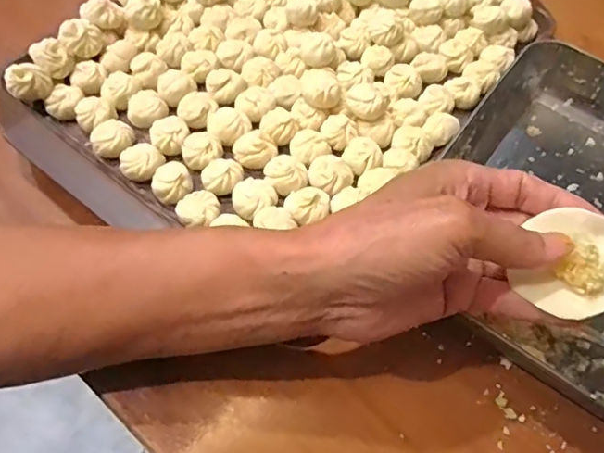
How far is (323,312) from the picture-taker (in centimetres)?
24.8

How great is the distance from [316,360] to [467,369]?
93 mm

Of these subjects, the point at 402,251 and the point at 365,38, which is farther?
the point at 365,38

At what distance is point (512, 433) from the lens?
12.06 inches

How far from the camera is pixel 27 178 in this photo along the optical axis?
38.7 cm

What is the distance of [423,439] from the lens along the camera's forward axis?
0.30 metres

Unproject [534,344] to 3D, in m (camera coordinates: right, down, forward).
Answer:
(0.143, 0.072, 0.322)

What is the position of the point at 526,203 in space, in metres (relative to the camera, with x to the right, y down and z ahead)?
(0.120, -0.012, 0.278)

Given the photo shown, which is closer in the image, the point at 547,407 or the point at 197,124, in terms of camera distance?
the point at 547,407

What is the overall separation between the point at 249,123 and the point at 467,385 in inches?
9.06

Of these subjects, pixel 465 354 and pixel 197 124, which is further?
pixel 197 124

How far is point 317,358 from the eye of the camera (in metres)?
0.33

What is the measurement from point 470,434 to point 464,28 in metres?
0.34

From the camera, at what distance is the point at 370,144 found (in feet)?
1.23

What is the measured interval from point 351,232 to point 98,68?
0.28 meters

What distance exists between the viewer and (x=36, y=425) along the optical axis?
107.8cm

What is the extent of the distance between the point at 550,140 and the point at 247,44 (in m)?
0.26

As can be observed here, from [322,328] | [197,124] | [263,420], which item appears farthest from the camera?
[197,124]

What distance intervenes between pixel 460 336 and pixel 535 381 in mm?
51

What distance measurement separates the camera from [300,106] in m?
0.39

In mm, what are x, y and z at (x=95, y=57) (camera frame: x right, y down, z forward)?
(-158, -130, 418)

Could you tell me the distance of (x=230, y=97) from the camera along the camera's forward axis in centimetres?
40.4

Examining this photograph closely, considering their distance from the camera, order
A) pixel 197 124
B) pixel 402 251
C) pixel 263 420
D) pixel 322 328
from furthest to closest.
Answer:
pixel 197 124, pixel 263 420, pixel 322 328, pixel 402 251
